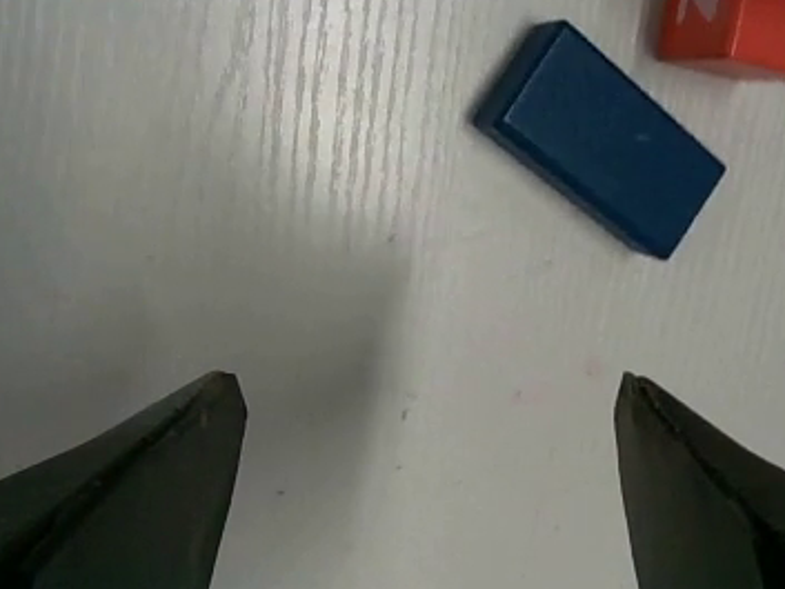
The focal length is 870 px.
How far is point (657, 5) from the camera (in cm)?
21.8
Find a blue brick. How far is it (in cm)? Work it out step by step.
Position in the image: (563, 110)
Endpoints: (561, 193), (642, 89)
Span in the image = √((642 − 561)² + (193 − 89)²) = 132 px
True span ≈ 3.1 cm
Distance = focal length × true span / span in the image = 870 × 3.1 / 132 = 20.4 cm
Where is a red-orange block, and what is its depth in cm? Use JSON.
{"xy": [746, 18], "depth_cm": 19.4}
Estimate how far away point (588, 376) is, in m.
0.235
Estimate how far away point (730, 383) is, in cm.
25.4
